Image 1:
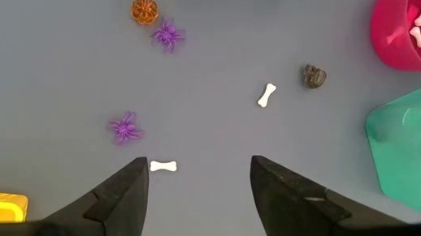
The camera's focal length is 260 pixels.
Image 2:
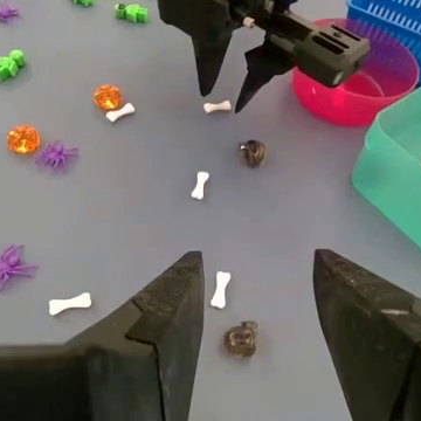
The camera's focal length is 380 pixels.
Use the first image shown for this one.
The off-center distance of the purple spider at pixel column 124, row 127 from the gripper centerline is 5.6 cm left.
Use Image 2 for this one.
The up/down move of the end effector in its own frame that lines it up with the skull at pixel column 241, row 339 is 9.9 cm down.
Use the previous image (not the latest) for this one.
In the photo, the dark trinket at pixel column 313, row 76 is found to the right of the gripper.
